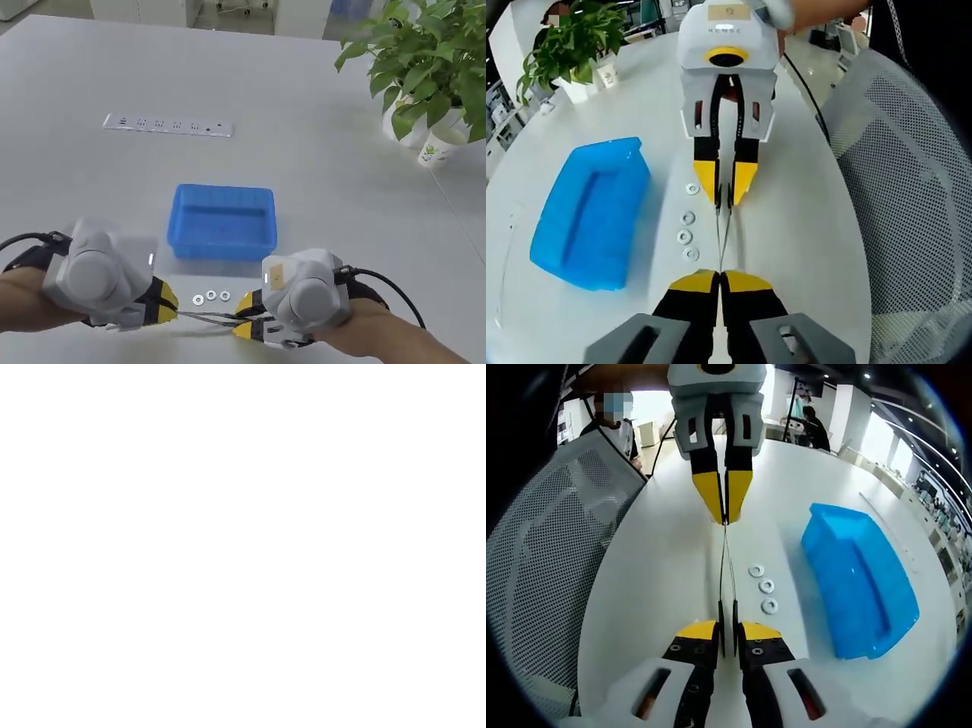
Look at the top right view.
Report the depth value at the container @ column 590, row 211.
19.4 centimeters
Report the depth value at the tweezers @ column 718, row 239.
17.8 centimeters
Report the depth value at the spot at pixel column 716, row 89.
15.4 centimeters
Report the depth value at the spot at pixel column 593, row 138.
29.4 centimeters
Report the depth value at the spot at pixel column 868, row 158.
22.1 centimeters
